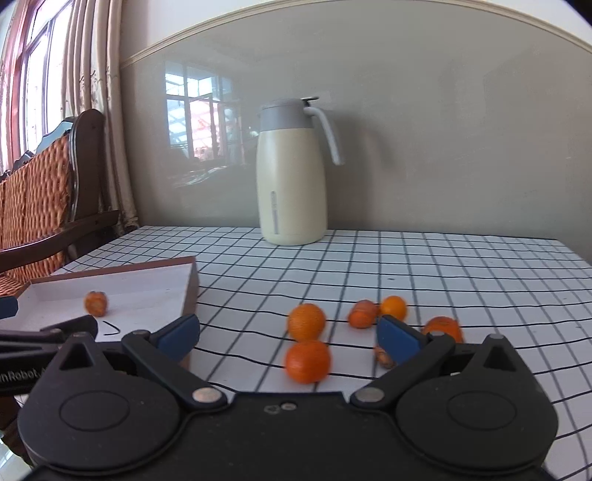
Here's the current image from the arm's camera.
Operator: To crop away whatever lies beyond the cream thermos jug, on the side opposite the orange located at [393, 306], which edge of the image would you trim, right or left?
1. right
2. left
Robot: 2
Operator: If the photo were rotated 360 degrees, which side would the orange located at [393, 306] end up on, right or left?
1. left
2. right
Robot: 2
Operator: Were both items moved onto the same ray from the camera without changing their distances, which would be the occluded one, the orange located at [393, 306] or the cream thermos jug?
1. the cream thermos jug
2. the orange
Robot: 1
Operator: Were both items moved onto the same ray from the camera without changing their distances, which would be the occluder, the mottled orange-brown fruit located at [307, 361] or the cream thermos jug?
1. the mottled orange-brown fruit
2. the cream thermos jug
Robot: 1
